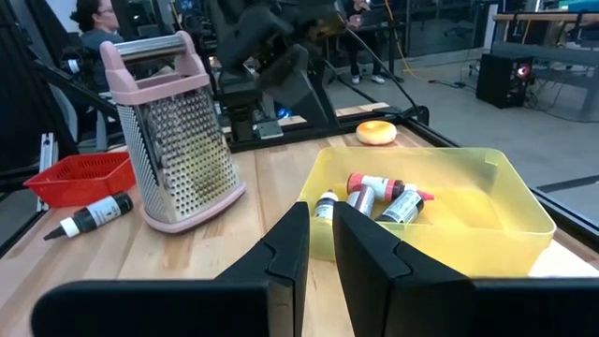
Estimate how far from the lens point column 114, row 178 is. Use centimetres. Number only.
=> 52.2
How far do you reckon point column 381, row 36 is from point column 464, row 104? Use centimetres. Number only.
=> 145.6
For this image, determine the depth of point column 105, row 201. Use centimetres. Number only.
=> 47.9
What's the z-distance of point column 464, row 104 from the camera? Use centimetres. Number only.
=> 324.5
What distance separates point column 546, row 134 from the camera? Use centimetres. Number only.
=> 242.0
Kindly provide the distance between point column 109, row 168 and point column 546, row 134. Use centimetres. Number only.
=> 298.2
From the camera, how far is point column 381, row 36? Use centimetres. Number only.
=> 399.6
